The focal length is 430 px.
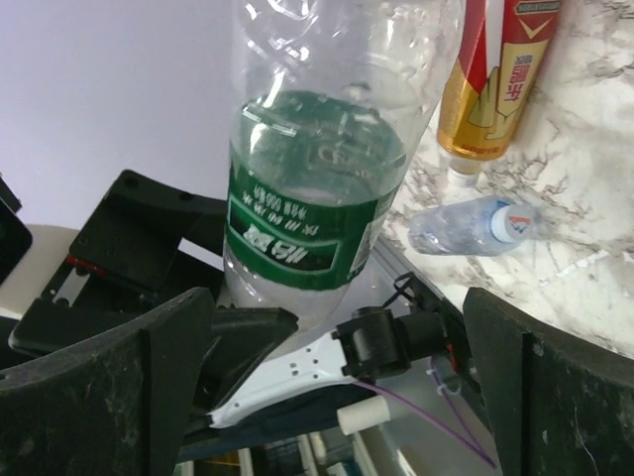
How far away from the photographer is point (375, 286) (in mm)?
857

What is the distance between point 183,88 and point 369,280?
0.488 meters

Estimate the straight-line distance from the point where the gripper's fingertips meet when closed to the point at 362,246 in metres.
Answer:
0.027

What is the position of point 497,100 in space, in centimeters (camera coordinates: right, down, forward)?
(13.9, -10.6, 31.9)

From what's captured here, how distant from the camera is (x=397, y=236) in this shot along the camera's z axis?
0.697m

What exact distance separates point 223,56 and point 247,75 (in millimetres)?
575

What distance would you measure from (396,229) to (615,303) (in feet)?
1.360

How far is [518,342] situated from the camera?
9.6 cm

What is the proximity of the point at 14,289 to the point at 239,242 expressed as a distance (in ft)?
0.434

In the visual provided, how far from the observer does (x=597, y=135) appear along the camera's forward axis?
28.6 centimetres

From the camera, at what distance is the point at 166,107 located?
0.667 metres

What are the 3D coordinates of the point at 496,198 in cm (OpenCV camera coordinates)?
(16.6, -3.6, 38.3)

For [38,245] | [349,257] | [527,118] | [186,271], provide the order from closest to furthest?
[349,257] < [38,245] < [186,271] < [527,118]

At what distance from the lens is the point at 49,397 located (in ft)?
0.240

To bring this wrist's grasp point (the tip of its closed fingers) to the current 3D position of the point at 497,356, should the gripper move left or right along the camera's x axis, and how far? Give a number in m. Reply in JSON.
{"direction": "right", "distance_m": 0.041}

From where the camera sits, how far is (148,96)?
0.655 meters

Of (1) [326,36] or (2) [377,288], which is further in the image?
(2) [377,288]

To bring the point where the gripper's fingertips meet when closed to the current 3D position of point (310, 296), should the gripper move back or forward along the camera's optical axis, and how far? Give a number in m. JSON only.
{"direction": "forward", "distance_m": 0.034}

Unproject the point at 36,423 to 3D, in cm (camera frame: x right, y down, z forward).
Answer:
(-4.4, 2.9, 7.1)

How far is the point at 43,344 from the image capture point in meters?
0.194

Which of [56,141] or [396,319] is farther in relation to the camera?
[56,141]

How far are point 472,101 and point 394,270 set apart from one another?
45.1 cm

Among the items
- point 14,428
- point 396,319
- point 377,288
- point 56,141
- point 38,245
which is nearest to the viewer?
point 14,428

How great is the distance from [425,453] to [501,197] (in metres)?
0.557

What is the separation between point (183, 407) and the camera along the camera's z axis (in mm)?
126

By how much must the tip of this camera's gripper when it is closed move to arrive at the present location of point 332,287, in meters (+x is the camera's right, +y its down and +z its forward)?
(0.000, 0.001, 0.030)

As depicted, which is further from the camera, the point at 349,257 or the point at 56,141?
the point at 56,141
